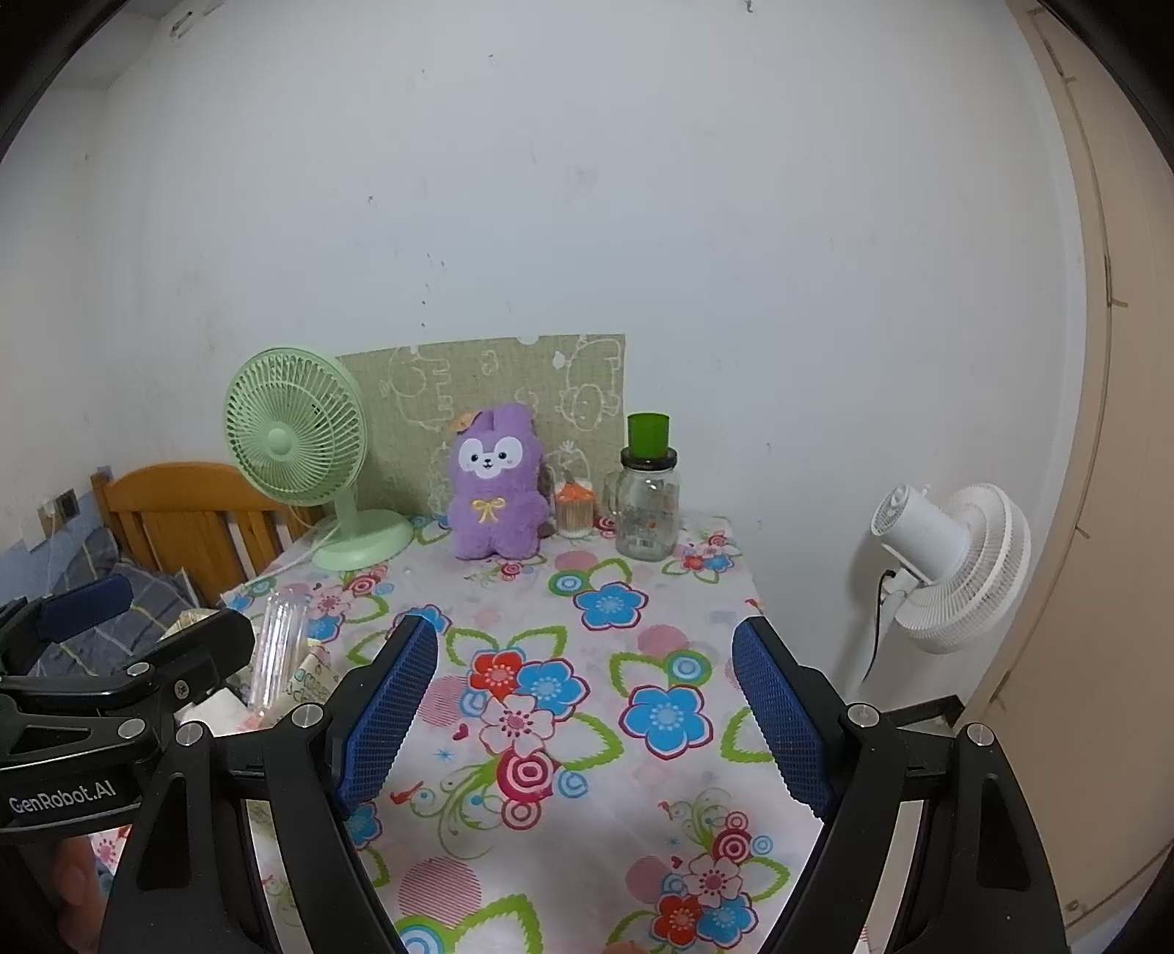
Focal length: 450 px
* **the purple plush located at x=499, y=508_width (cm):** 11.7
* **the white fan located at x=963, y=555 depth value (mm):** 498
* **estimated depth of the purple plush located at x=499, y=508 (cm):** 58.9
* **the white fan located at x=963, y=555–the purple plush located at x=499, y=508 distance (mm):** 692
